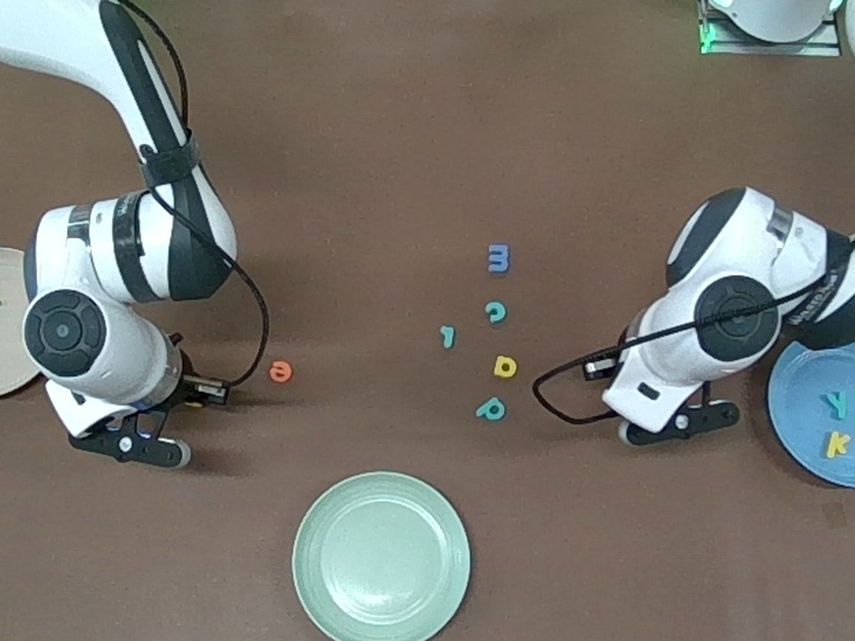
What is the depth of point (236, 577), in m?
1.025
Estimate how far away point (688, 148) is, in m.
1.205
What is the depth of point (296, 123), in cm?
122.0
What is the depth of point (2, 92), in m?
1.237
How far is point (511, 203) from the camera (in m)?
1.180
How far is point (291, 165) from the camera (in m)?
1.200
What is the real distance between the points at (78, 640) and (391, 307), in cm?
53.2
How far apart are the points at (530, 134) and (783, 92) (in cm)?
35.7
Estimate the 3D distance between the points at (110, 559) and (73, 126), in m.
0.587
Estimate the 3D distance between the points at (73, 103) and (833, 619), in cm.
116.0
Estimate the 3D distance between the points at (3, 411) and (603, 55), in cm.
92.6
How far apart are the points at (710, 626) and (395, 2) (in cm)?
92.1
